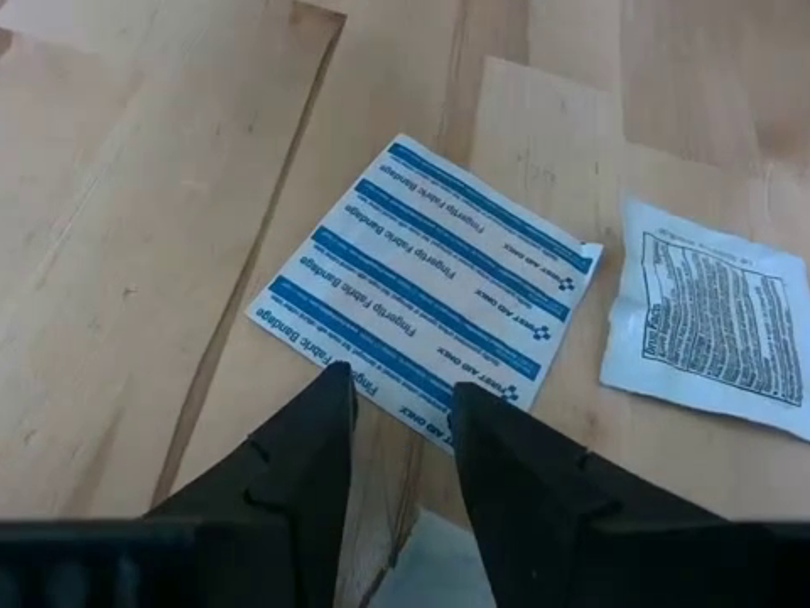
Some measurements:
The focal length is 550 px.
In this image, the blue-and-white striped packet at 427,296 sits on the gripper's right.
